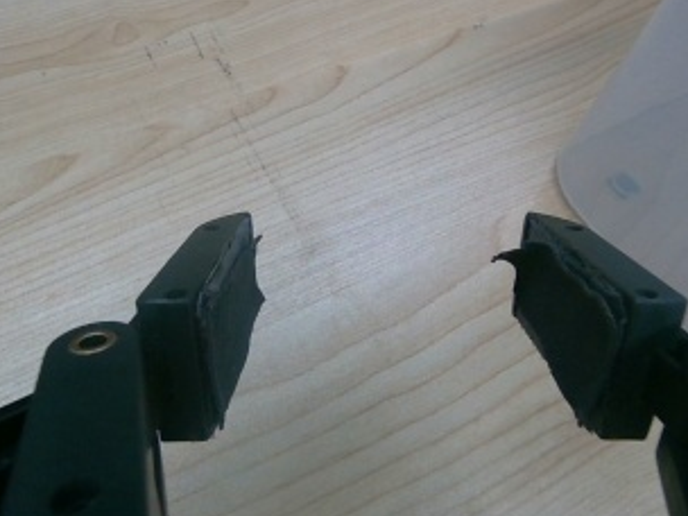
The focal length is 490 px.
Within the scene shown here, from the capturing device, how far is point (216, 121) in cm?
20.0

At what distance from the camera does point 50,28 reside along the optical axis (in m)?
0.22

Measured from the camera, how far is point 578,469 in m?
0.15

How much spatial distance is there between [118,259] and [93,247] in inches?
0.40

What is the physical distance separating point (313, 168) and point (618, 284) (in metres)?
0.13

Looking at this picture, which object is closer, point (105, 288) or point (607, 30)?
point (105, 288)

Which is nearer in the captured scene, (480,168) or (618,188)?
(618,188)

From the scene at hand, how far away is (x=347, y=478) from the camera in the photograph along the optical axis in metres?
0.14

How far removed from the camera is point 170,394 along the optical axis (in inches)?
3.10

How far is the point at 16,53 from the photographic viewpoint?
0.688ft

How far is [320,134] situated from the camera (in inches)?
7.89

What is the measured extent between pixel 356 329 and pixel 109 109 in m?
0.13

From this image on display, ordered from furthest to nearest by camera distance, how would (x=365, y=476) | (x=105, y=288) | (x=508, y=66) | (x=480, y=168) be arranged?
(x=508, y=66) → (x=480, y=168) → (x=105, y=288) → (x=365, y=476)

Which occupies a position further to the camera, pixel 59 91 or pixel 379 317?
pixel 59 91

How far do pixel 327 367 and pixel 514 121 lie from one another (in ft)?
0.44

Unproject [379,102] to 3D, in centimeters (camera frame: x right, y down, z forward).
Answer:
(1.5, -6.7, 21.1)

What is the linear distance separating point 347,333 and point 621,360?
97 millimetres

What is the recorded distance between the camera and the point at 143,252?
0.563ft

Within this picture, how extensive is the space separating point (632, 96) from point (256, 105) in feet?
0.45

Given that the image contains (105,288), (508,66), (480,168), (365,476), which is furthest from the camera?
(508,66)

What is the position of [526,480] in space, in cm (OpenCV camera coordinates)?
(5.5, 6.7, 14.6)

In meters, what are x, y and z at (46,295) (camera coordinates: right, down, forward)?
(-0.098, 0.012, 0.162)

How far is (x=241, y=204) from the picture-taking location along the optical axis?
0.18m
